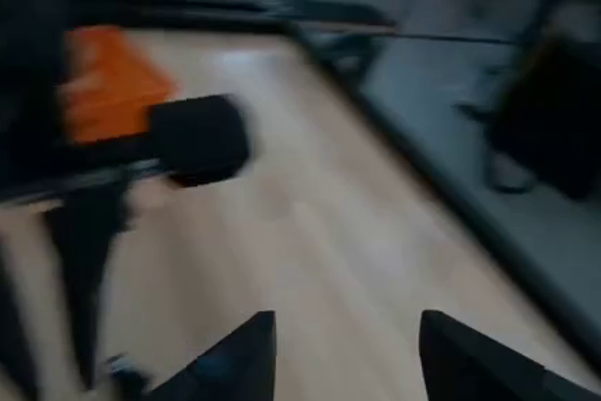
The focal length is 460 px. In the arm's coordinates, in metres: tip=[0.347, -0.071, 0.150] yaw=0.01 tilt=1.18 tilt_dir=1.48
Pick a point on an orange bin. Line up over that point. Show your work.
Orange bin: pixel (119, 83)
Spot straight below the gripper: below the picture
Error right in the picture ≈ -0.149 m
Error up in the picture ≈ 0.329 m
Picture right, in the arm's axes = (cos(yaw), sin(yaw)) = (cos(0.01), sin(0.01)) = (1.000, 0.010)
Picture up, in the arm's axes = (-sin(yaw), cos(yaw)) = (-0.010, 1.000)
Move = error right × picture right + error up × picture up = -0.149 × (1.000, 0.010) + 0.329 × (-0.010, 1.000) = (-0.152, 0.328) m
Goal = tip + move = (0.347, -0.071) + (-0.152, 0.328) = (0.195, 0.257) m
Distance to move = √((-0.152)² + 0.328²) = 0.362 m
Lined up already (within 0.02 m)? 0.362 ≥ 0.02, so no
